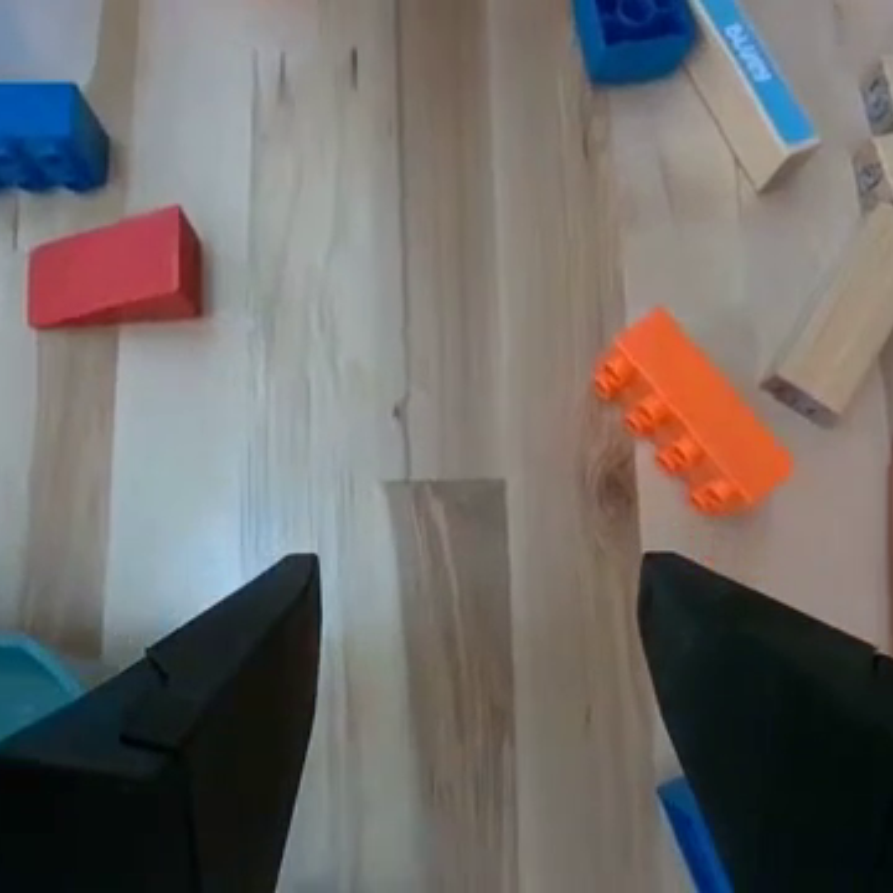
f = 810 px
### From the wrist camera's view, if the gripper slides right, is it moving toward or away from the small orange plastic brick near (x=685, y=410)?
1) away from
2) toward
2) toward

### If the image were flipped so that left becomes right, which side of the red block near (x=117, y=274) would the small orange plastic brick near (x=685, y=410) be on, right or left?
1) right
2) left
2) left

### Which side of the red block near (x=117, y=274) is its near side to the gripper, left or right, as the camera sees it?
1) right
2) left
1) right

